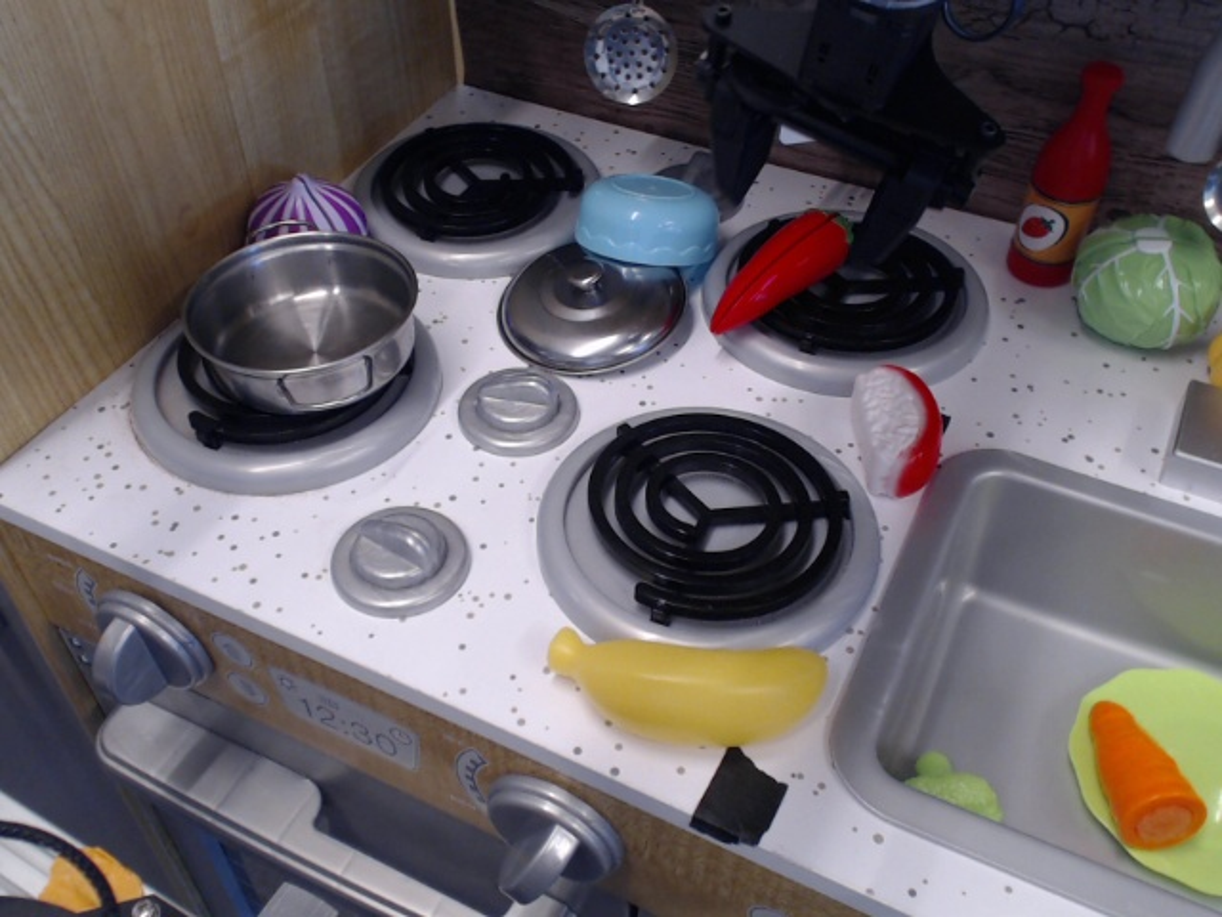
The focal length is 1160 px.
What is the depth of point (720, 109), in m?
0.39
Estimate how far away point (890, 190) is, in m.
0.38
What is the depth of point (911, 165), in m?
0.37
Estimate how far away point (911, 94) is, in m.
0.36
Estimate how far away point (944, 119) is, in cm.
35.9
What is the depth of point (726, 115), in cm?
38.8
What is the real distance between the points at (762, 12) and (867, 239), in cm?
8.3
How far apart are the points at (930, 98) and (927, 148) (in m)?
0.01
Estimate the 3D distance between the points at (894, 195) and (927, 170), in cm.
1.3
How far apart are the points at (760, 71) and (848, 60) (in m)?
0.04
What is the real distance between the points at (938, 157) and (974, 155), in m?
0.01
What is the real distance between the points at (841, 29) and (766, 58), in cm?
3.3
